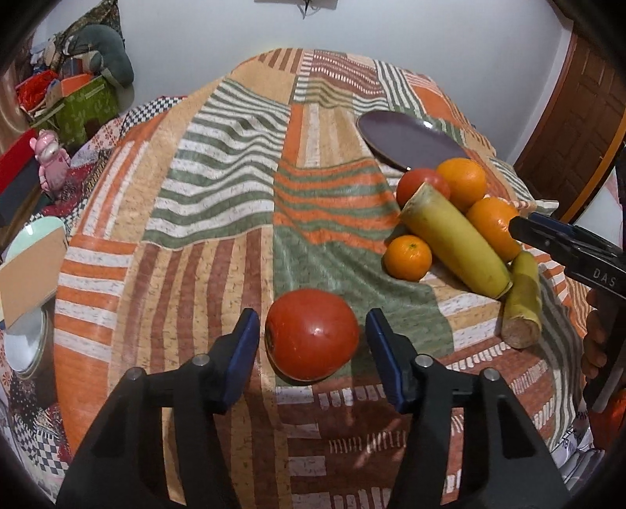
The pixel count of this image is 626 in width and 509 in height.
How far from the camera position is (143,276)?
0.480 feet

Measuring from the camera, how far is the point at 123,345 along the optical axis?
0.377ft

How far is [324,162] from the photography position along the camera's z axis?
0.251m

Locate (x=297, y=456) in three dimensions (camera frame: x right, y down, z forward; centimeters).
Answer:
(-0.9, 10.9, 9.4)

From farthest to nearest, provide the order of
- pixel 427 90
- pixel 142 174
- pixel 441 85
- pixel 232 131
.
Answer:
1. pixel 441 85
2. pixel 427 90
3. pixel 232 131
4. pixel 142 174

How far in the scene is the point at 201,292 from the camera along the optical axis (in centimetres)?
13.7

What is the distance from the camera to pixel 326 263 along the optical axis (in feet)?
0.505

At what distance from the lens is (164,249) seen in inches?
6.51

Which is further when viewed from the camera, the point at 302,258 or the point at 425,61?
the point at 425,61

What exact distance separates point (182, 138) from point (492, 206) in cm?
31.1

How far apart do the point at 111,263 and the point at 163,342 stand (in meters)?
0.079

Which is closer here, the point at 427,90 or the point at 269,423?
the point at 269,423

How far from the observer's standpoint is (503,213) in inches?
6.49

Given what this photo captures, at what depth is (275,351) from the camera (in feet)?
0.330

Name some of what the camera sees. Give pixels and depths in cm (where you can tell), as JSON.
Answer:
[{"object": "striped patchwork cloth", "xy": [220, 187], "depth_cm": 19.3}, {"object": "red tomato", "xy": [311, 335], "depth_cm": 9.7}, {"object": "pale dish", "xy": [34, 239]}, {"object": "pink figurine", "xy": [50, 162]}, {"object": "green box", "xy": [89, 104]}]

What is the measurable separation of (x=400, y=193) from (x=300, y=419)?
180 millimetres

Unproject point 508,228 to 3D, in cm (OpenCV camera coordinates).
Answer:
(15.4, -1.9, 14.4)

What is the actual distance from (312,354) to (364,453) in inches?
2.61
